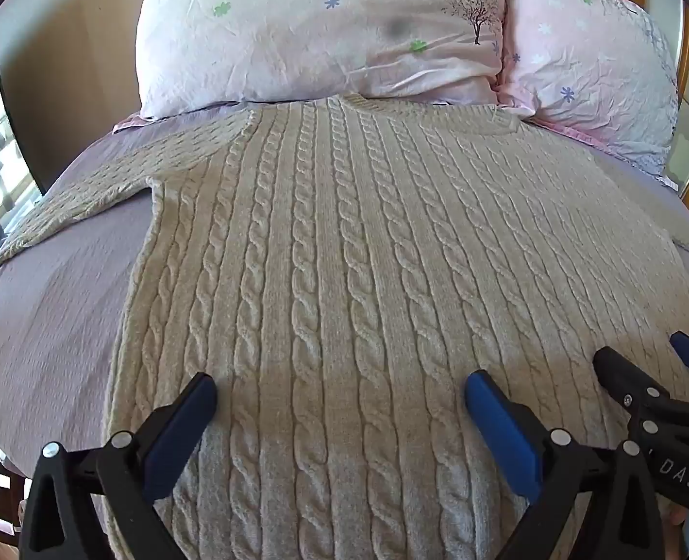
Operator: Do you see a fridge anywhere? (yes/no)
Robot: no
